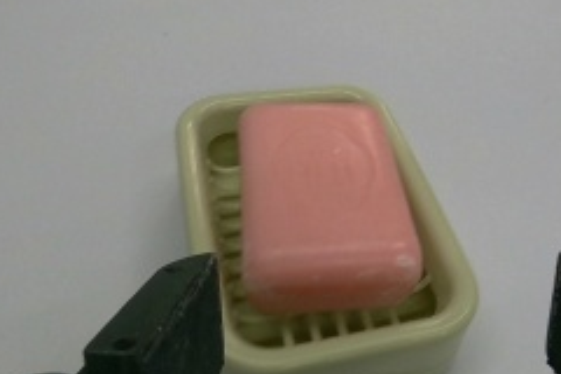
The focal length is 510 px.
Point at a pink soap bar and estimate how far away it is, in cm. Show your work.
Position in the image: (330, 237)
Edges: (244, 209), (407, 204)
Size in the image = √((407 − 244)² + (209 − 204)²) = 163 px
Physical size ≈ 5.1 cm
Distance = focal length × physical size / size in the image = 510 × 5.1 / 163 = 16.0 cm
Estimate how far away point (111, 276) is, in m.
0.182
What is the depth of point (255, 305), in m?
0.148
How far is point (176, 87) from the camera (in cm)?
25.3
